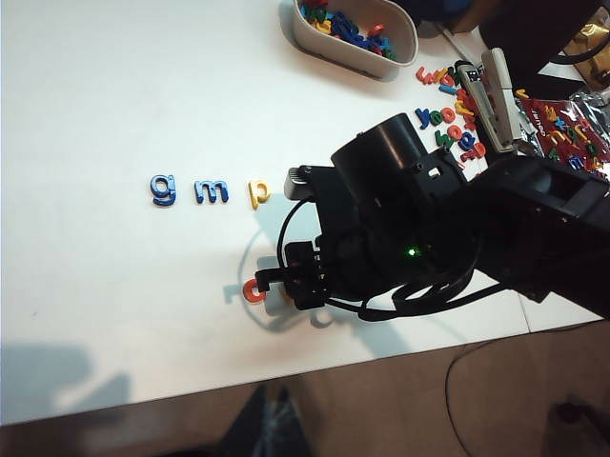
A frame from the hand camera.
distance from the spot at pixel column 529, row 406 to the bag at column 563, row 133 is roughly 106.0 centimetres
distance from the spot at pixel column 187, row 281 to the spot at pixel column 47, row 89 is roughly 23.4 centimetres
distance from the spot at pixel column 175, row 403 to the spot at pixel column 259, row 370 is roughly 74.4 centimetres
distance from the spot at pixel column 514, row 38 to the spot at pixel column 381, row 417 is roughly 100.1 centimetres
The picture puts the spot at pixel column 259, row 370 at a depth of 41.9 centimetres.
